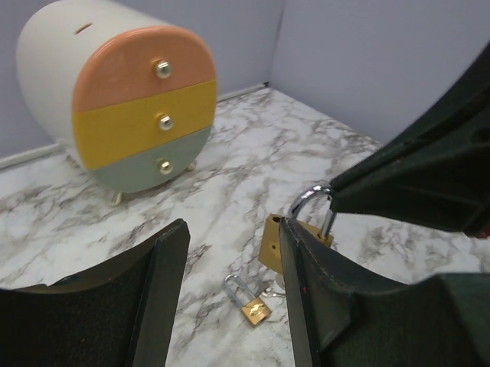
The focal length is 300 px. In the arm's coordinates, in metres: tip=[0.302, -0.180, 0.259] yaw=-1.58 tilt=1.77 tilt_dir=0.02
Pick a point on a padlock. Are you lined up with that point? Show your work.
Padlock: pixel (256, 311)
Spot straight below the gripper: below the picture
Offset right in the picture ~ 0.053 m
Offset up in the picture ~ 0.084 m
Picture right, in the arm's axes = (cos(yaw), sin(yaw)) = (cos(-1.58), sin(-1.58)) = (-0.009, -1.000)
Picture up, in the arm's axes = (-sin(yaw), cos(yaw)) = (1.000, -0.009)
Move = offset right * picture right + offset up * picture up = 0.053 * (-0.009, -1.000) + 0.084 * (1.000, -0.009) = (0.084, -0.054) m
New position = tip + move = (0.302, -0.180) + (0.084, -0.054) = (0.386, -0.234) m
Length of the move = sqrt(0.084**2 + (-0.054)**2) = 0.100 m
Lined up (within 0.02 m)? 0.100 >= 0.02, so no
